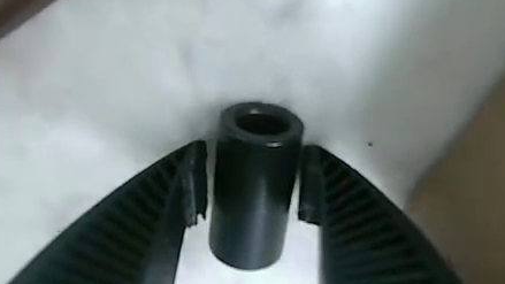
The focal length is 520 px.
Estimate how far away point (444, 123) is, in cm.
15.2
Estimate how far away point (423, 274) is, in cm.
8.9
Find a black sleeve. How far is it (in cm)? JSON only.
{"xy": [254, 175], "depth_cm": 13.0}
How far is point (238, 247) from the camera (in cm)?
14.1
